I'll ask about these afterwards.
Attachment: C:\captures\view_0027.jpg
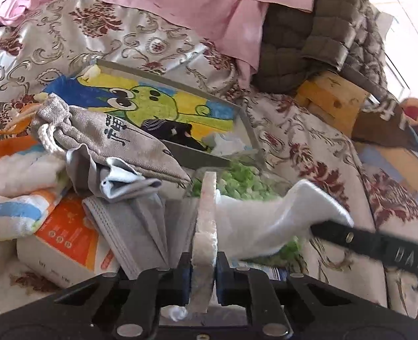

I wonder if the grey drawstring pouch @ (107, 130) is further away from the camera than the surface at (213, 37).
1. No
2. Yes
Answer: 1
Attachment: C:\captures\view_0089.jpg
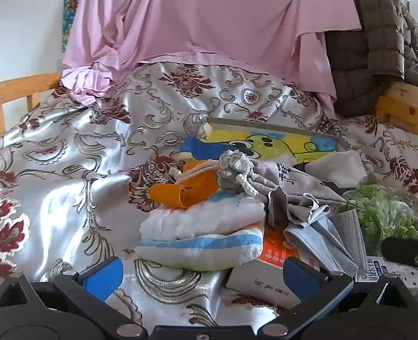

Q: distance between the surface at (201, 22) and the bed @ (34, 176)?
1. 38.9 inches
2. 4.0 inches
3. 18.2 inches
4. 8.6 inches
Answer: 1
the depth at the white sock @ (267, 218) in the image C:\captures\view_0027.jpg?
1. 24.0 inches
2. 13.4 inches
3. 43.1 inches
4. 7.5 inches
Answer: 4
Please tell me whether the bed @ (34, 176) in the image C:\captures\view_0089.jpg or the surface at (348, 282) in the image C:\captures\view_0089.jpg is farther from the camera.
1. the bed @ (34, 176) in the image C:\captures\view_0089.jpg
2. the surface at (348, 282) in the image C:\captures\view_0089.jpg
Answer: 1
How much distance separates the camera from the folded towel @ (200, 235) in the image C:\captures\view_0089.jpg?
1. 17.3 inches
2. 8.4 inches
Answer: 2
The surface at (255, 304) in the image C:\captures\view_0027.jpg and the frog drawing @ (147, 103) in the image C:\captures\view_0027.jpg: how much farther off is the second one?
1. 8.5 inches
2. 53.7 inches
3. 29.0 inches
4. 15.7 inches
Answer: 4
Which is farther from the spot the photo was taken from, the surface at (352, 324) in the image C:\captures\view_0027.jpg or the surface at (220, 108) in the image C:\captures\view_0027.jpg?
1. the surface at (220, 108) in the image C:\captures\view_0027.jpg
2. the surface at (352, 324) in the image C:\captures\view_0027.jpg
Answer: 1
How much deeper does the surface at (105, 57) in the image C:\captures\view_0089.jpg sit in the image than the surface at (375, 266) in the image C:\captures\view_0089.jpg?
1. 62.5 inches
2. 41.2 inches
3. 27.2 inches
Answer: 3
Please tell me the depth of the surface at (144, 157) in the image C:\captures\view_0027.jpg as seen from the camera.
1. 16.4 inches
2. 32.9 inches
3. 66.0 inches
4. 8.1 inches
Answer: 4
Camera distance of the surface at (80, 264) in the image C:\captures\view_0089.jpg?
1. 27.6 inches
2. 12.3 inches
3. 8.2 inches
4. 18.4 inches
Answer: 3
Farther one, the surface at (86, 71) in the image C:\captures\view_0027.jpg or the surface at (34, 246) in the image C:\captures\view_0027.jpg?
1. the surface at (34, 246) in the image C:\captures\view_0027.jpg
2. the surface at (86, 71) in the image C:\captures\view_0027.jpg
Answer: 2
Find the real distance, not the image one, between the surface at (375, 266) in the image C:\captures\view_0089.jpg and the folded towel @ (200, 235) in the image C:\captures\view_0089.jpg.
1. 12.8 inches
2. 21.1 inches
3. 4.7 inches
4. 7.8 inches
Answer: 4
